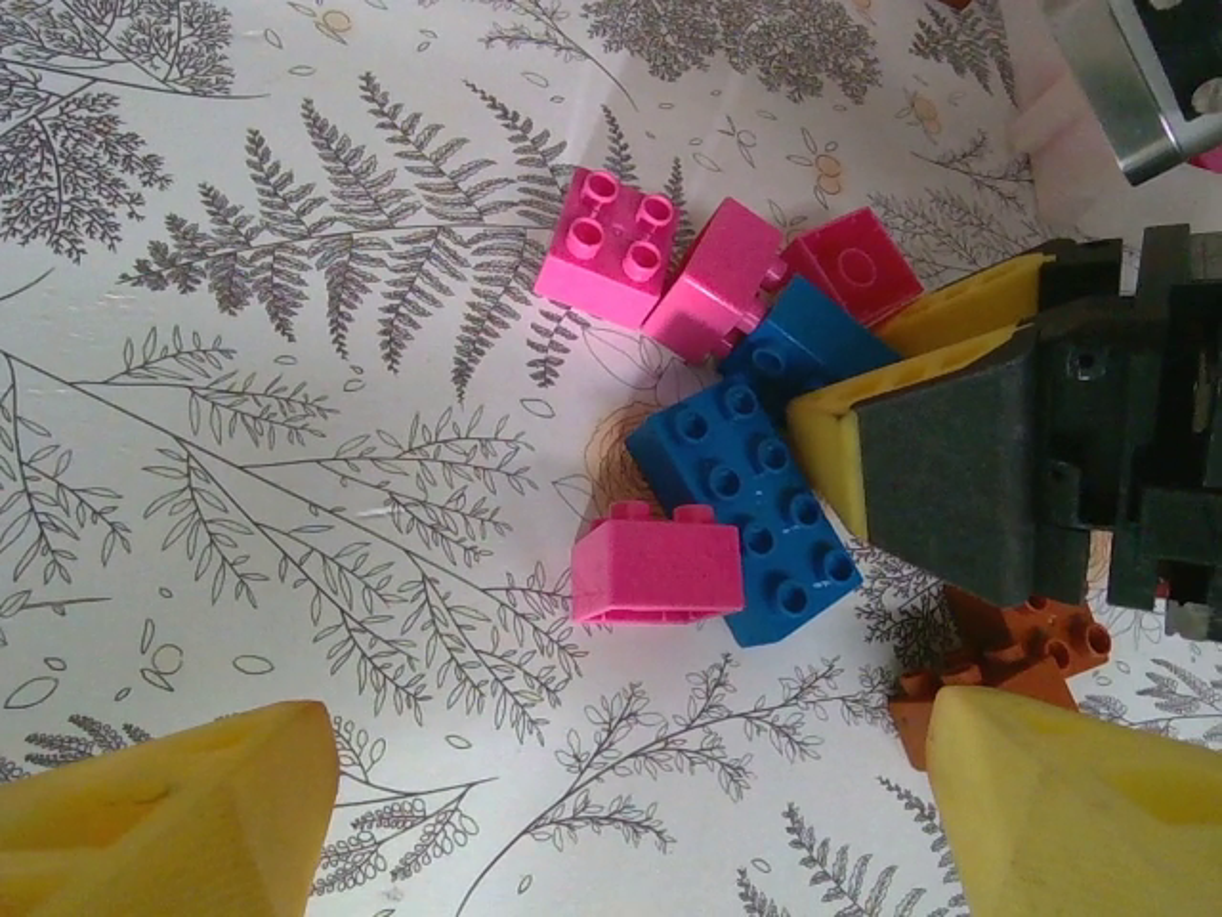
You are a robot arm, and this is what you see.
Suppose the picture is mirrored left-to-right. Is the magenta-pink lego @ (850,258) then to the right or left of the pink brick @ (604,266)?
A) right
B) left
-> B
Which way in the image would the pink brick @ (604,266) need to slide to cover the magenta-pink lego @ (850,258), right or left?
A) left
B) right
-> B
